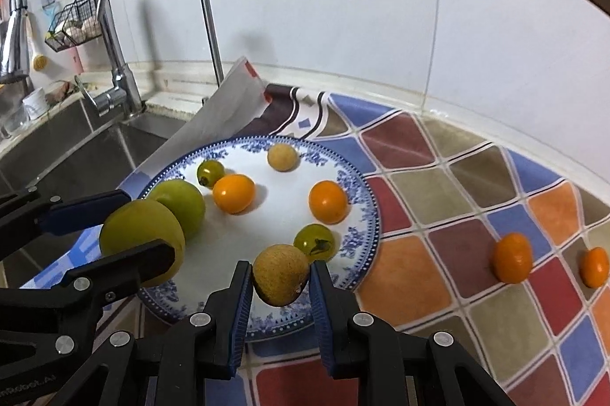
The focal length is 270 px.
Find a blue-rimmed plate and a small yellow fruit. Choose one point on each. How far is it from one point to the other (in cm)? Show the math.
Blue-rimmed plate: at (277, 212), depth ≈ 23.3 cm
Small yellow fruit: at (280, 268), depth ≈ 11.3 cm
Offset across the image ≈ 1.6 cm
Depth offset = 23.3 - 11.3 = 12.0 cm
Total distance = √(offset across the image² + depth offset²) = √(1.6² + 12.0²) = 12.1 cm
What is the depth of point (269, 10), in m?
0.30
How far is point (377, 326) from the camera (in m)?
0.07
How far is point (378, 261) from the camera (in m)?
0.19
